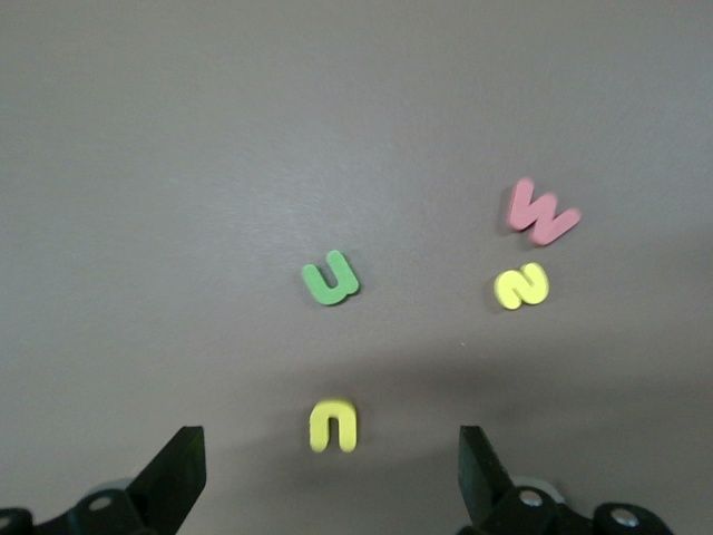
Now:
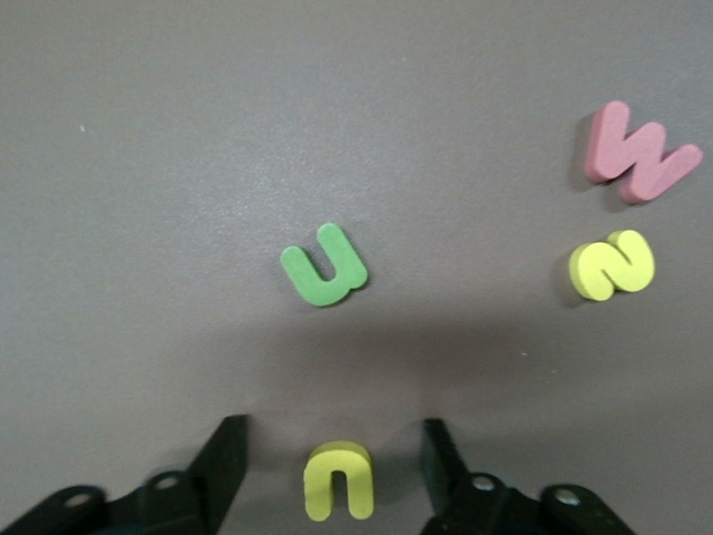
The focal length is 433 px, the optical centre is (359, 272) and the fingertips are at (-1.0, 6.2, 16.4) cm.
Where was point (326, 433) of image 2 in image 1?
[326, 392]
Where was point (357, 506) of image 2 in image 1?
[345, 443]
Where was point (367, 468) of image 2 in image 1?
[353, 417]
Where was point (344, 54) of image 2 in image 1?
[349, 138]
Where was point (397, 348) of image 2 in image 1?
[377, 336]
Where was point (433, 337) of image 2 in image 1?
[402, 330]
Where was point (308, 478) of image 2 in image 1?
[312, 421]
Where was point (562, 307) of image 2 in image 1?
[488, 313]
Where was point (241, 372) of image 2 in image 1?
[268, 349]
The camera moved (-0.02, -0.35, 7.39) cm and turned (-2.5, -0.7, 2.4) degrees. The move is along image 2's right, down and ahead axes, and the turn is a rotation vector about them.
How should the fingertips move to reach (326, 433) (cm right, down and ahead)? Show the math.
Same point in image 1: (326, 392)
Lens distortion: small
Corrected for the turn = (326, 392) rotated by (2.5, 0.7, -2.4) degrees = (336, 373)
Shift in y = 373 - 433 = -60 px
Pixels from centre = 373 - 272 = 101 px
Depth = (focal length * move down - pixels from centre * move ahead) / shift = (433 * (-0.35) - 101 * 7.39) / (-60) = (-151.55 - 746.39) / (-60) = -897.94 / (-60) = 15.0 cm
Right of the camera = (x - centre x) * depth / focal length = (326 - 359) * 15.0 / 433 = -1.1 cm
Down from the camera = (y - centre y) * depth / focal length = (433 - 272) * 15.0 / 433 = 5.6 cm
Offset = (right, down, depth) - fingertips = (-1.1, 5.6, 15.0) - (-1.0, 6.2, 16.4) = (-0.1, -0.6, -1.4) cm
Is that point where the fingertips would close? yes
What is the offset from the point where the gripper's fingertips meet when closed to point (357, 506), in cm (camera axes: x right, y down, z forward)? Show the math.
Same point in image 1: (345, 443)
Lens distortion: small
Corrected for the turn = (345, 443) rotated by (2.5, 0.7, -2.4) degrees = (357, 422)
Shift in y = 422 - 506 = -84 px
Pixels from centre = 422 - 272 = 150 px
Depth = (focal length * move down - pixels from centre * move ahead) / shift = (433 * (-0.35) - 150 * 7.39) / (-84) = (-151.55 - 1108.5) / (-84) = -1260.05 / (-84) = 15.0 cm
Right of the camera = (x - centre x) * depth / focal length = (357 - 359) * 15.0 / 433 = -0.1 cm
Down from the camera = (y - centre y) * depth / focal length = (506 - 272) * 15.0 / 433 = 8.1 cm
Offset = (right, down, depth) - fingertips = (-0.1, 8.1, 15.0) - (-1.0, 6.2, 16.4) = (0.9, 1.9, -1.4) cm
Is that point where the fingertips would close? no
